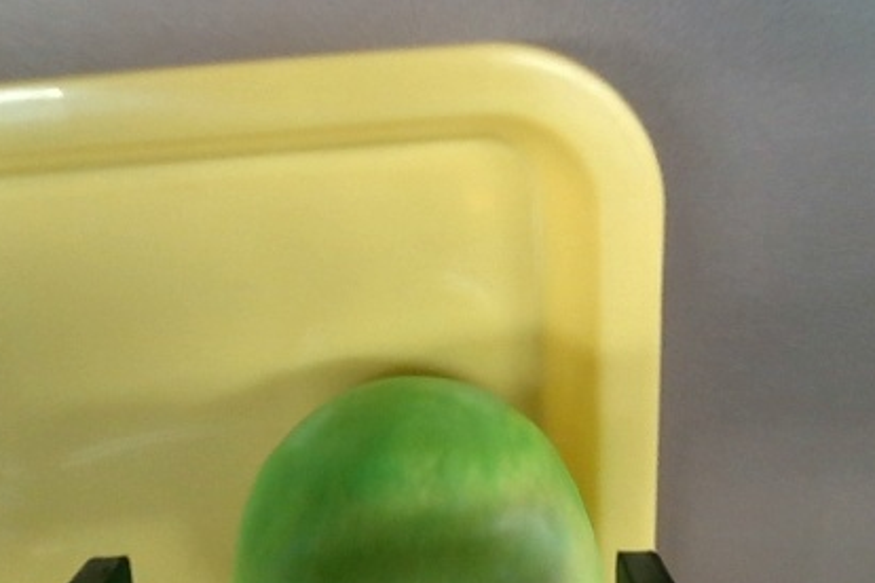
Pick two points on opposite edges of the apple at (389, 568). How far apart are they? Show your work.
Physical span ≈ 7.6 cm
Edge pixels: (235, 568), (599, 568)
Span in the image = 599 - 235 = 364 px
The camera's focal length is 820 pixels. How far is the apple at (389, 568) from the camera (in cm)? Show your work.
Depth = focal length · physical span / span in the image = 820 · 7.6 / 364 = 17.1 cm
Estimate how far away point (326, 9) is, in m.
0.189
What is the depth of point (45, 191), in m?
0.198
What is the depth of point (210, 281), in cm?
20.6
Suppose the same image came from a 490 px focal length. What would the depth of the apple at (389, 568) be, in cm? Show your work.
Depth = focal length · physical span / span in the image = 490 · 7.6 / 364 = 10.2 cm
